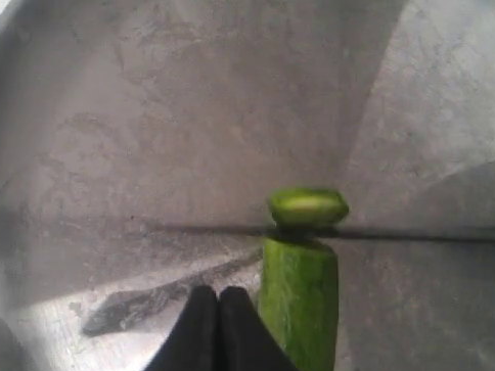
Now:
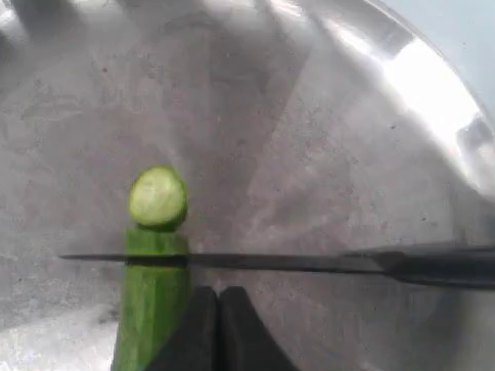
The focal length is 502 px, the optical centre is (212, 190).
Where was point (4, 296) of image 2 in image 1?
[116, 234]
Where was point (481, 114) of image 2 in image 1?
out of view
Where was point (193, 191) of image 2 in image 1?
[316, 132]
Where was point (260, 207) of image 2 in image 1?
[389, 153]
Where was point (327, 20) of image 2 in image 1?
out of view
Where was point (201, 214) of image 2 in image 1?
[324, 157]
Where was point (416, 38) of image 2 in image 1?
out of view
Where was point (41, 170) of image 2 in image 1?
[156, 102]
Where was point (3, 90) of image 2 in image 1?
[119, 14]
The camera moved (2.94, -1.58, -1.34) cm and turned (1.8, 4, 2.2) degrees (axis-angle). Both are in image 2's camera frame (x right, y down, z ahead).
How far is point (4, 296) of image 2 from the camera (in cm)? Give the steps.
Same point in image 1: (116, 234)
Lens distortion: small
With the camera's turn undone = (116, 234) rotated by (-1.8, -4, -2.2) degrees = (81, 255)
Shift in x = 81 - 4 = 77 px
Pixels from centre = 81 - 212 = -131 px
Depth = (focal length * move right - pixels from centre * move ahead) / shift = (502 * 2.94 - (-131) * (-1.34)) / 77 = (1475.88 - 175.54) / 77 = 1300.34 / 77 = 16.9 cm
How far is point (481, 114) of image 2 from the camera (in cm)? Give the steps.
Same point in image 1: out of view, so can't triangulate
Depth by eye: about 21.0 cm
